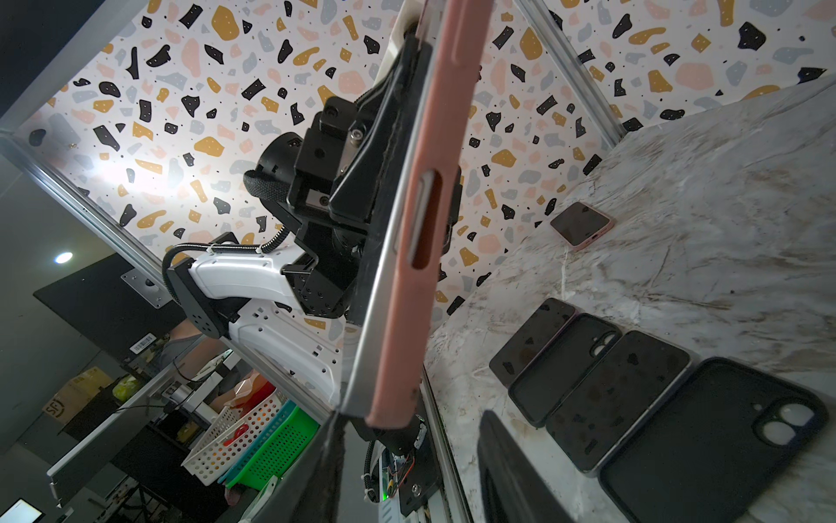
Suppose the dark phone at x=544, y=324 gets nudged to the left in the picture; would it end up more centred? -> Yes.
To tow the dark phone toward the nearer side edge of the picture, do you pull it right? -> Yes.
